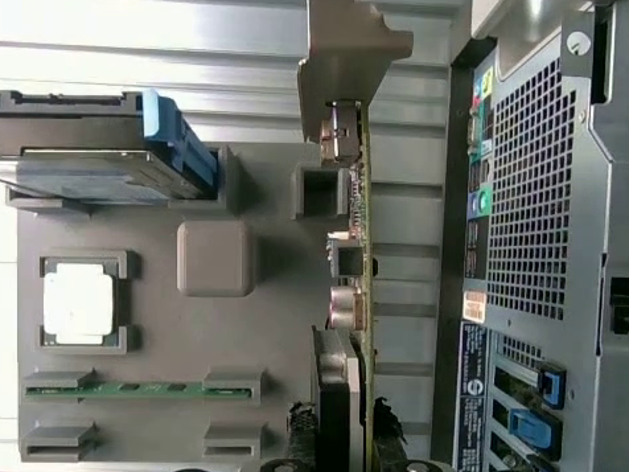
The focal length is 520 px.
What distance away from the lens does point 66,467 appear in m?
0.335

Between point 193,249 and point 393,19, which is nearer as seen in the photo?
point 193,249

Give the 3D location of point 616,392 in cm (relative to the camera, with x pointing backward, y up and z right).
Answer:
(-17.5, -5.4, 10.5)

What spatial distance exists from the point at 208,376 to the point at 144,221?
0.107 meters

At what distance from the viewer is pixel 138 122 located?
18.9 centimetres

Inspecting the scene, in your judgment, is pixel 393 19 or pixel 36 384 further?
pixel 393 19

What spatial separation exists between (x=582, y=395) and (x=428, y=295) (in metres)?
0.162

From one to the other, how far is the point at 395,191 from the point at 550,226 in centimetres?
13.8

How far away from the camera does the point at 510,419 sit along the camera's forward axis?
22.2 cm

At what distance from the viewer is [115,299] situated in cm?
32.1

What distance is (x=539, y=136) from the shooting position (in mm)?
236

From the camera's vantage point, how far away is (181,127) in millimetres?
204

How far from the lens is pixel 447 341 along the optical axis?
328 millimetres

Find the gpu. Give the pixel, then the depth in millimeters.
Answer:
(340, 393), 134 millimeters

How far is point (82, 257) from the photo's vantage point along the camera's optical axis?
0.326m

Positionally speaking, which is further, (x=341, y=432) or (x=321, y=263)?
(x=321, y=263)

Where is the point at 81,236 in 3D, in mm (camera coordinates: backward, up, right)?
(-335, 0, -150)

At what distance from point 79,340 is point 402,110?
0.834ft
